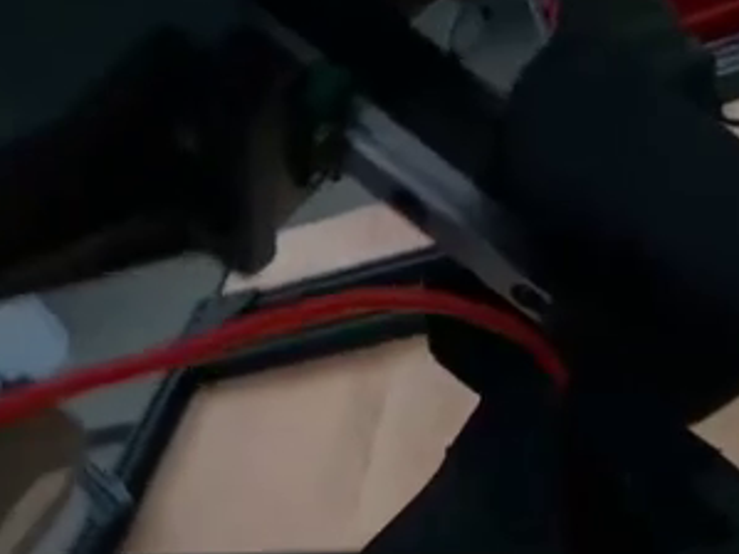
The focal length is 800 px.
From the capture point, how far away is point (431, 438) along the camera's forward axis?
1.536ft

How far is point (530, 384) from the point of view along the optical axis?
3.61 inches

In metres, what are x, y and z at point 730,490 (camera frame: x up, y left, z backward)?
(-0.018, -0.030, -0.064)

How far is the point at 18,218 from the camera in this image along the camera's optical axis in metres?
0.103

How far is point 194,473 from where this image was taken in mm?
549

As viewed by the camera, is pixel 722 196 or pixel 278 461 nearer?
pixel 722 196

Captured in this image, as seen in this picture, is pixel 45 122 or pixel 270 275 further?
pixel 270 275

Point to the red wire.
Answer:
(512, 335)

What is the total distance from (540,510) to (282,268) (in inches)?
24.95

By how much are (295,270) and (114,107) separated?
0.584 meters

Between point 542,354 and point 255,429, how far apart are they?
472 mm

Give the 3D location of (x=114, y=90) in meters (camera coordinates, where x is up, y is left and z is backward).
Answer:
(0.020, 0.027, -0.091)

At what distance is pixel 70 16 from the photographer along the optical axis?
89 millimetres

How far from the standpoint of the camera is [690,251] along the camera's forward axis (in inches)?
3.12

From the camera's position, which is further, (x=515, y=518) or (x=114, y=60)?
(x=114, y=60)

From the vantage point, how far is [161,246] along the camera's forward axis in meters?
0.119

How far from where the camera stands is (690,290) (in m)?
0.079

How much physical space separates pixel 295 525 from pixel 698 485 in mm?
428
